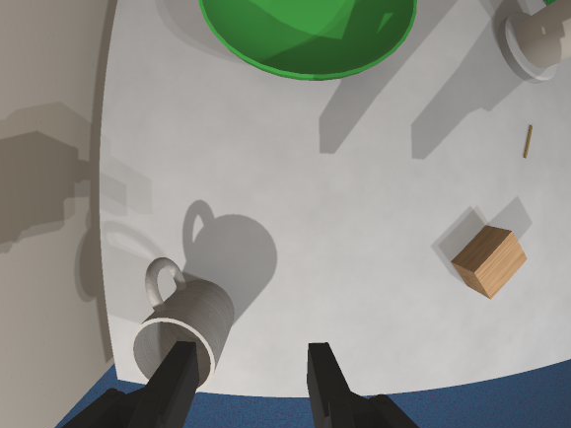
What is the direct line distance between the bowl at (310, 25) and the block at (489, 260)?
28.6 cm.
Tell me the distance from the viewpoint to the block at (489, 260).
26.8 cm.
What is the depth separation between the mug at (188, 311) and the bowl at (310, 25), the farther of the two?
5.7 cm.
